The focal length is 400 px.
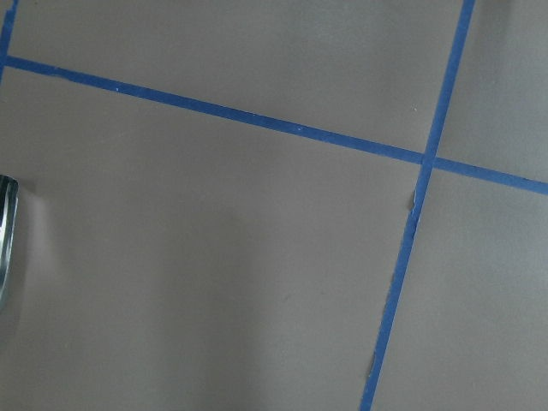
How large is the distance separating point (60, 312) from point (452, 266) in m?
0.361

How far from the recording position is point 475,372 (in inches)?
14.06

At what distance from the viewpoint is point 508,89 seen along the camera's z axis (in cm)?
34.9

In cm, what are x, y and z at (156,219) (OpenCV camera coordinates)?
(-10.8, 1.4, 36.2)

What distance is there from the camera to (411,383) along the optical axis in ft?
1.178

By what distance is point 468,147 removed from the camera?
1.154 feet

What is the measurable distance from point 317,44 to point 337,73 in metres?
0.031

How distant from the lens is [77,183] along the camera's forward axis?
0.363 meters

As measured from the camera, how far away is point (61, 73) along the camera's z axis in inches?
14.20

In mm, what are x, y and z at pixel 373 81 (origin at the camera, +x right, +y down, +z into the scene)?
(88, -109, 353)

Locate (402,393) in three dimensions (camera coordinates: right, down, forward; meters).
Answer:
(0.116, 0.172, 0.359)

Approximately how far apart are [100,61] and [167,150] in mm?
101

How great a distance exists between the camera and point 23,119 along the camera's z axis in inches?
14.28

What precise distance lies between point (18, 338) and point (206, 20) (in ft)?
1.121

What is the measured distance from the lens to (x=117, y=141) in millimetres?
361

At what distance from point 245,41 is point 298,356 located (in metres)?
0.289

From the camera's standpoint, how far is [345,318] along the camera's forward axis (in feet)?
1.178

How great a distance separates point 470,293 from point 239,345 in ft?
0.702
